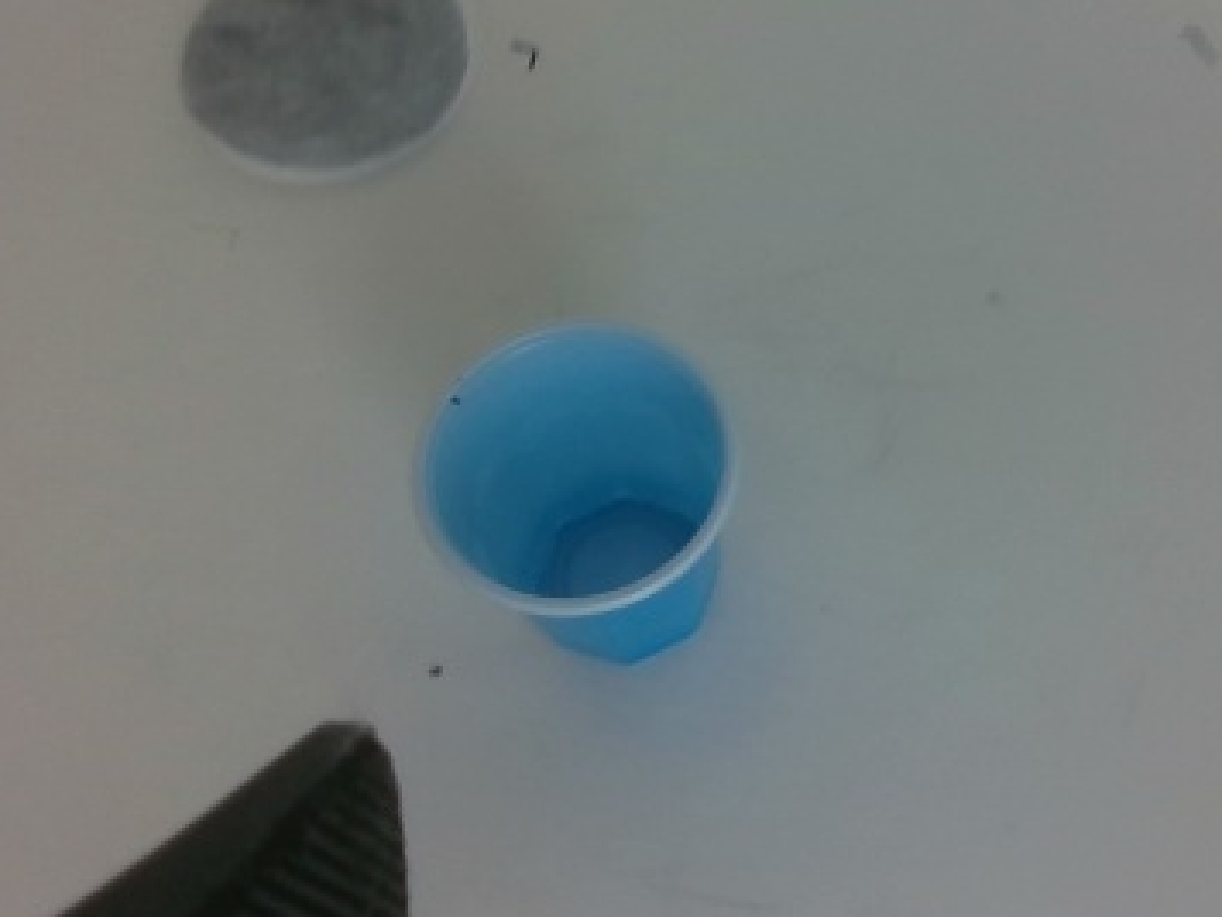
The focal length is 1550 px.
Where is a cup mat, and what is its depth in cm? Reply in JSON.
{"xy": [320, 56], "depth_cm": 46.4}
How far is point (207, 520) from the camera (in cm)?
41.5
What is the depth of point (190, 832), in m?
0.093
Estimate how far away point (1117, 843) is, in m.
0.379
